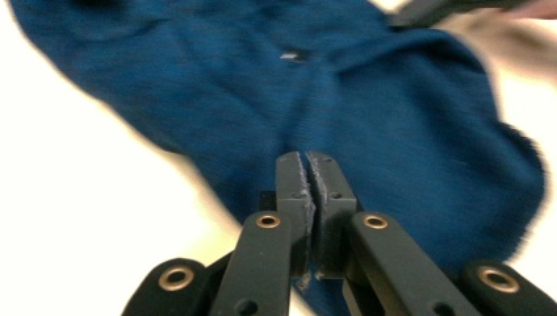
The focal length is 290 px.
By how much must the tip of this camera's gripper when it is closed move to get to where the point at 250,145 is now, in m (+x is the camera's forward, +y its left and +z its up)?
(0.036, 0.025, 0.013)

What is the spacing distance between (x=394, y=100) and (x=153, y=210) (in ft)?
0.546

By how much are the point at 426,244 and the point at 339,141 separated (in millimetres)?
75

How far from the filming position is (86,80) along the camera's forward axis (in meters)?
0.160

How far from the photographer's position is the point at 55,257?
0.128m

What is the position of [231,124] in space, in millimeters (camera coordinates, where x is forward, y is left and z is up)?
(157, 25, 18)

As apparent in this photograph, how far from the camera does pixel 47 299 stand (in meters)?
0.122

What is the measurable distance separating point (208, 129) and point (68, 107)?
7.8cm

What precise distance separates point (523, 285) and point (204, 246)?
0.403ft

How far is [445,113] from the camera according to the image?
7.57 inches

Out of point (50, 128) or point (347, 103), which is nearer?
point (50, 128)

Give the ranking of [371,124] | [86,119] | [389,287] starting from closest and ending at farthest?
[389,287], [86,119], [371,124]

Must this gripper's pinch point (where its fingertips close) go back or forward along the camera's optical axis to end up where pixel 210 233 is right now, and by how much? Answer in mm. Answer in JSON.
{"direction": "forward", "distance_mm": 32}

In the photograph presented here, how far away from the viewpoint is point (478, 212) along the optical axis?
0.171 metres

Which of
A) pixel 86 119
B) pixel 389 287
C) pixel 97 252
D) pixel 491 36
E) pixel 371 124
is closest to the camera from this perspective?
pixel 389 287

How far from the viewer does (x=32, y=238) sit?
0.129 m

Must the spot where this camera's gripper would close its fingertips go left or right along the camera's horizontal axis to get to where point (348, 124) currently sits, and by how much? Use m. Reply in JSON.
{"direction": "right", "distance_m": 0.035}

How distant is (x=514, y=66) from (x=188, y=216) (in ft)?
0.935

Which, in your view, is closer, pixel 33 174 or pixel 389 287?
pixel 389 287

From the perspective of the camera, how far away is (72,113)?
15.3 cm

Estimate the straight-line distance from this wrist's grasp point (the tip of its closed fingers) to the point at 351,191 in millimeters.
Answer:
33

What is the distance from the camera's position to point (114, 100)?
0.156 m

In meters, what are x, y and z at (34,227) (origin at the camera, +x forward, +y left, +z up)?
(0.131, 0.113, -0.032)

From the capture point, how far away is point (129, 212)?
14.1 centimetres

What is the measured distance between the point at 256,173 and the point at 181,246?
52 millimetres

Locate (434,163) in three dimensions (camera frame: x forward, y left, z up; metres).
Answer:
(0.181, -0.100, -0.004)
